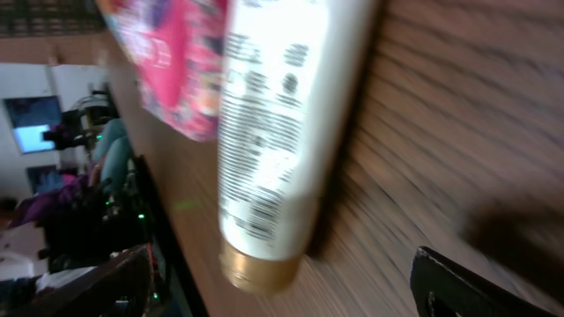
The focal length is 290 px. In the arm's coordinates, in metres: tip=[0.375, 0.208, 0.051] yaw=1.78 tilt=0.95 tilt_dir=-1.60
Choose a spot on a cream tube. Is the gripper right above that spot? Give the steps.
Cream tube: at (275, 146)
Going straight down, the gripper lands at: (384, 217)
Offset right in the picture ~ -0.030 m
Offset up in the picture ~ 0.032 m
Picture right, in the arm's axes = (cos(yaw), sin(yaw)) = (cos(1.78), sin(1.78)) = (-0.208, 0.978)
Picture up, in the arm's axes = (-sin(yaw), cos(yaw)) = (-0.978, -0.208)
Move = offset right * picture right + offset up * picture up = -0.030 * (-0.208, 0.978) + 0.032 * (-0.978, -0.208) = (-0.025, -0.036) m
Goal = tip + move = (0.375, 0.208) + (-0.025, -0.036) = (0.350, 0.172) m
Length of the move = sqrt((-0.025)**2 + (-0.036)**2) = 0.044 m
Lined up (within 0.02 m)? 0.044 >= 0.02, so no
